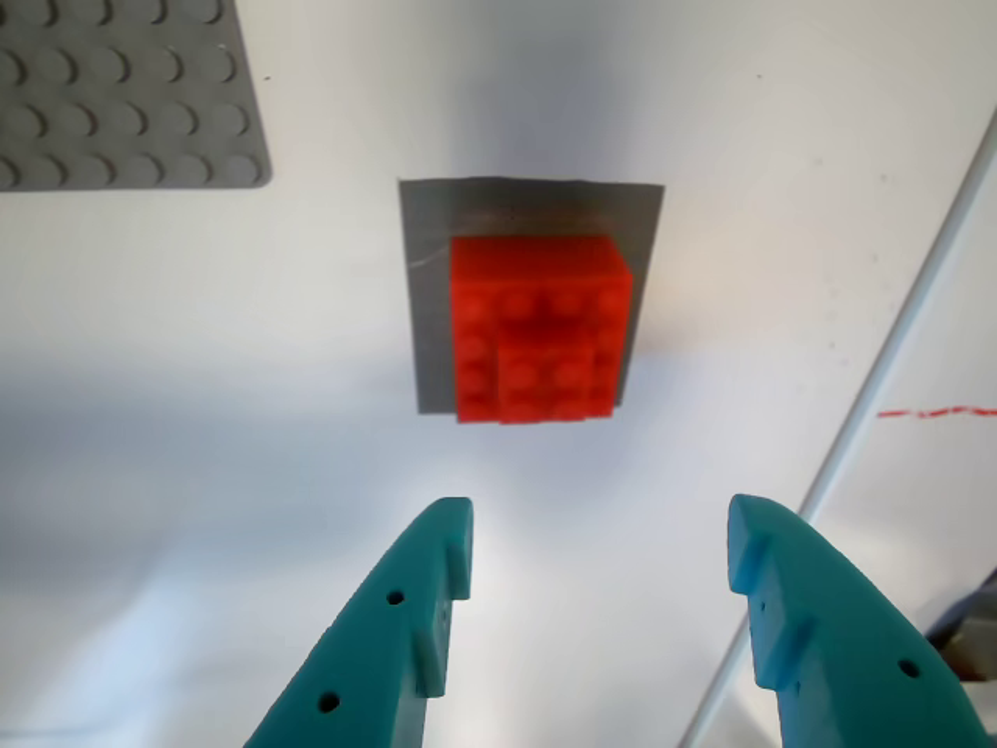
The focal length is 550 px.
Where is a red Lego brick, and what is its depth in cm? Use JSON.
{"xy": [538, 303], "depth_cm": 8.7}
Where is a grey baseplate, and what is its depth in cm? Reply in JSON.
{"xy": [126, 94], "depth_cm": 8.2}
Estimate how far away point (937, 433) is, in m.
0.138
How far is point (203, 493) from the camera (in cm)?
13.3
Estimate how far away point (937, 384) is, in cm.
12.8
